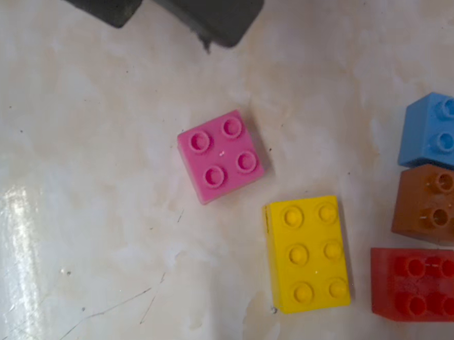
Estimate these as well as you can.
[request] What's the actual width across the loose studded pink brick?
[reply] The physical width of the loose studded pink brick comes out to 34 millimetres.
